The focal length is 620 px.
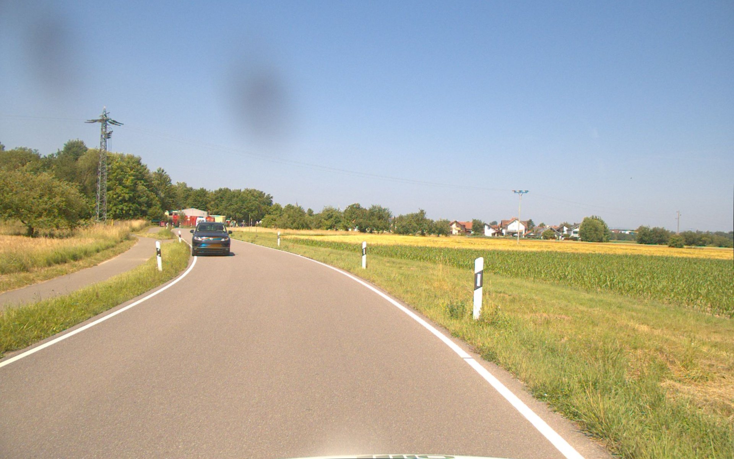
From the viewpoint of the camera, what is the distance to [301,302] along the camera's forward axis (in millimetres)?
12806

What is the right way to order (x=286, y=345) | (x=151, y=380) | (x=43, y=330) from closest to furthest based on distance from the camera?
(x=151, y=380), (x=286, y=345), (x=43, y=330)

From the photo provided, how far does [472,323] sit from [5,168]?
50.1 m

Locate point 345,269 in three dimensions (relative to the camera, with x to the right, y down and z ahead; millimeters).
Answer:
(-1017, 1521, 22835)

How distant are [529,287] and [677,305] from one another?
6.74 metres

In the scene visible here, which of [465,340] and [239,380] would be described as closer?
[239,380]

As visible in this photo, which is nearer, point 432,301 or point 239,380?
point 239,380

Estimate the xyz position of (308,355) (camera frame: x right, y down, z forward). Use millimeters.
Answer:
(-775, 1485, 7422)

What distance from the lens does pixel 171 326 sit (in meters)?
9.62

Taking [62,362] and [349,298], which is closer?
[62,362]

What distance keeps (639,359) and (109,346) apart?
7.61 metres

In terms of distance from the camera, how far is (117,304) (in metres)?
12.5

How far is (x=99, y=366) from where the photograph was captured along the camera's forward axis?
6921 mm

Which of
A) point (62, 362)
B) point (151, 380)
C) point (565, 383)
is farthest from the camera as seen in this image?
point (62, 362)

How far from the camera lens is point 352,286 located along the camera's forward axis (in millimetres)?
16159

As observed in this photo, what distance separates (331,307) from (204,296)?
3631 mm

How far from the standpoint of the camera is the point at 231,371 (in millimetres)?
6580

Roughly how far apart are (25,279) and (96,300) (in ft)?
25.3

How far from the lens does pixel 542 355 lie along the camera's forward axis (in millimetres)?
6881

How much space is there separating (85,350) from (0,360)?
3.21ft

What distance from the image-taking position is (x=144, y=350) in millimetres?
7874

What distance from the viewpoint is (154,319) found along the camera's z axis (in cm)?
1062

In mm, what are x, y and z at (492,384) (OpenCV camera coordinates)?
(1172, 1485, 6050)
